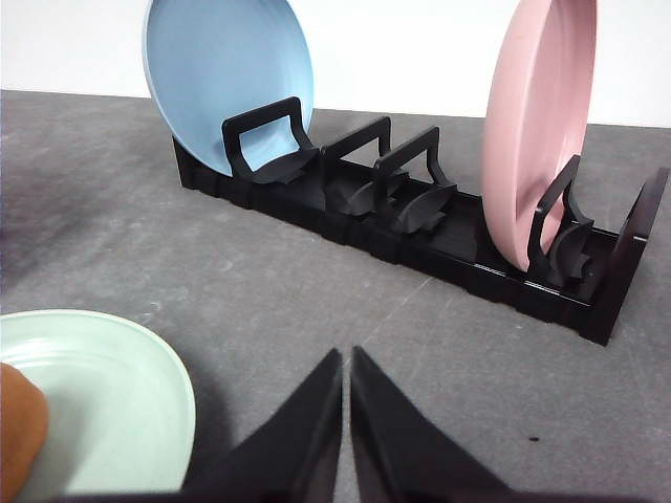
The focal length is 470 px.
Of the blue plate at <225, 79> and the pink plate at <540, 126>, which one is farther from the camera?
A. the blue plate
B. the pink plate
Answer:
A
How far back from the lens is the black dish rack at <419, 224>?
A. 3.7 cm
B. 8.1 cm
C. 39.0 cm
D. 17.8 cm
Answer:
C
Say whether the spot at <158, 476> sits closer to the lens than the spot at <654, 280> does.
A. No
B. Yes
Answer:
B
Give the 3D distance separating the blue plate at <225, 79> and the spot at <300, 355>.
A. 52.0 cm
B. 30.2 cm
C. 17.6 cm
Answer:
B
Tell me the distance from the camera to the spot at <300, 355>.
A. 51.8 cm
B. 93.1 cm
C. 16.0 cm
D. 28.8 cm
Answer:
D
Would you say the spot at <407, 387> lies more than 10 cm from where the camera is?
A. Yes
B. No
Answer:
A
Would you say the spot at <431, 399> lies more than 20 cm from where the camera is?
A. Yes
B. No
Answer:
A
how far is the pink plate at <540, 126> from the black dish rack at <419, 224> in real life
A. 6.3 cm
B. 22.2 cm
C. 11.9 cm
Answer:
C
